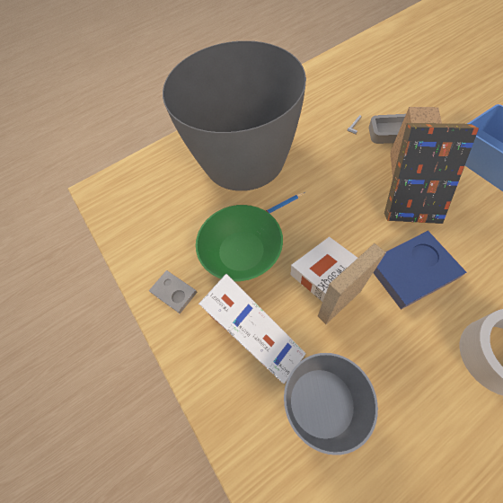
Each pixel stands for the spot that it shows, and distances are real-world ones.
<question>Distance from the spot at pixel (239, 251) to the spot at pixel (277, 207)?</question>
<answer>104mm.</answer>
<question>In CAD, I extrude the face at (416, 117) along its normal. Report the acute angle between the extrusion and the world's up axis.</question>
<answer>0°.</answer>
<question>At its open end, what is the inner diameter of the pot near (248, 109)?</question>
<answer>210mm.</answer>
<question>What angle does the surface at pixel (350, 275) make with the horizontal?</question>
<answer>1°.</answer>
